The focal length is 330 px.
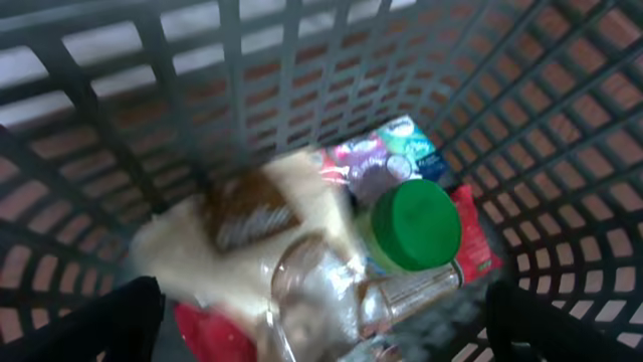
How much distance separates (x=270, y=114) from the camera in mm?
227

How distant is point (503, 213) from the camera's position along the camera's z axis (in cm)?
34.2

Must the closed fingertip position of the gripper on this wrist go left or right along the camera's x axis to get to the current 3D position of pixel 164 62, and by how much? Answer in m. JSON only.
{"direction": "left", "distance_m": 0.076}

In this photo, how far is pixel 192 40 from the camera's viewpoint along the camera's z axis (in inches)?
6.03

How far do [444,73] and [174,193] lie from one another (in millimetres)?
263

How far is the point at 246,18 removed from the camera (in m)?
0.160

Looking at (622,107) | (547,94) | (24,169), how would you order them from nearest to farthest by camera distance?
1. (24,169)
2. (622,107)
3. (547,94)

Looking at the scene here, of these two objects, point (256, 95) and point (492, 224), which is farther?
point (492, 224)

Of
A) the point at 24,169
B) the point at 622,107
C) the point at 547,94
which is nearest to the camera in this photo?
the point at 24,169

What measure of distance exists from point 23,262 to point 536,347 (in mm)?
225

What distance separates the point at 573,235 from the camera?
0.291 metres

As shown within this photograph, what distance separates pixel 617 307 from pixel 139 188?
0.348 m

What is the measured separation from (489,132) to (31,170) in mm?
345

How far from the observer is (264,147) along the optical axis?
0.839ft

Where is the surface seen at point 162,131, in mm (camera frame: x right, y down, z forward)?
(-94, -29, 190)

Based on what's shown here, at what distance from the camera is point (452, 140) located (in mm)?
355

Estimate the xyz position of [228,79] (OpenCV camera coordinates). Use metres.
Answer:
(-0.053, -0.057, 0.182)

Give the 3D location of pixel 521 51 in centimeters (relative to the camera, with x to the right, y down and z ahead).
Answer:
(16.0, -10.5, 26.0)

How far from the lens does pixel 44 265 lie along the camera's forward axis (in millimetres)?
181

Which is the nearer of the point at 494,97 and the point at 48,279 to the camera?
the point at 48,279

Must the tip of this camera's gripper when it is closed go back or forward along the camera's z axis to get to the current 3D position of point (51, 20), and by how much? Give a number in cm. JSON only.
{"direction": "forward", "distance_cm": 2.1}

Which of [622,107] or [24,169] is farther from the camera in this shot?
[622,107]

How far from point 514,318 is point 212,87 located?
0.171 meters

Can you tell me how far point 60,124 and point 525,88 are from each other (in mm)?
319

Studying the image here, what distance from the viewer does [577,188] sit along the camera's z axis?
0.273 meters

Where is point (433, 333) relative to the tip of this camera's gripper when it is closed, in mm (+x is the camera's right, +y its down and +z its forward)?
(97, 99, 189)

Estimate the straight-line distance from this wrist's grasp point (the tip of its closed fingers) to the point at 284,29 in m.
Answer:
0.140
